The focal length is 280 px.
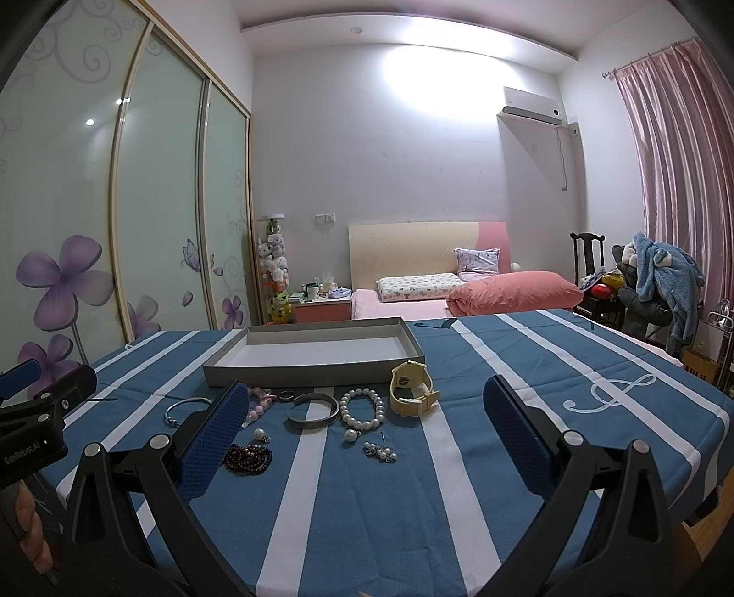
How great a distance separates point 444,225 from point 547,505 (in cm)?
251.9

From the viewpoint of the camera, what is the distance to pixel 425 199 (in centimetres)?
239.4

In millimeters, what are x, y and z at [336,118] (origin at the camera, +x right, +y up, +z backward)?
(-280, 1654, -2226)

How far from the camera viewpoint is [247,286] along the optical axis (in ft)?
7.428

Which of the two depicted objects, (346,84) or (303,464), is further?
(346,84)

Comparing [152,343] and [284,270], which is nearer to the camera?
[152,343]

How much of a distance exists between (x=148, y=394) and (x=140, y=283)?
978 mm

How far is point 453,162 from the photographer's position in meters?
2.333

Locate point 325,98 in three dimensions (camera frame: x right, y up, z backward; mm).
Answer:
(-388, 1891, -2179)

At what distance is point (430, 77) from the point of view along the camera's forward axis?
2.146m

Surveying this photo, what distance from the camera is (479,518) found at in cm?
15.1

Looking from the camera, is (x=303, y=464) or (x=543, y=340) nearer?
(x=303, y=464)

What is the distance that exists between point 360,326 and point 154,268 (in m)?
1.174

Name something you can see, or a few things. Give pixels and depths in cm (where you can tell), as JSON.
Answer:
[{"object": "loose pearl", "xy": [260, 434], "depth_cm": 26.1}, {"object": "wide silver cuff", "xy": [313, 411], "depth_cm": 31.8}, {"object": "pearl bracelet", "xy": [363, 409]}, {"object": "dark red bead bracelet", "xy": [249, 459]}, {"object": "yellow watch", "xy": [413, 388], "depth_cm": 36.0}, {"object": "small ring", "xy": [287, 395]}]

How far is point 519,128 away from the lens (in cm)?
226.0

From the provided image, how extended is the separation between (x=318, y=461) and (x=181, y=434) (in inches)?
7.90

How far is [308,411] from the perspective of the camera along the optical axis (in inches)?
12.52

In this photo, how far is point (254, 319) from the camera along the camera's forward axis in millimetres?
2376
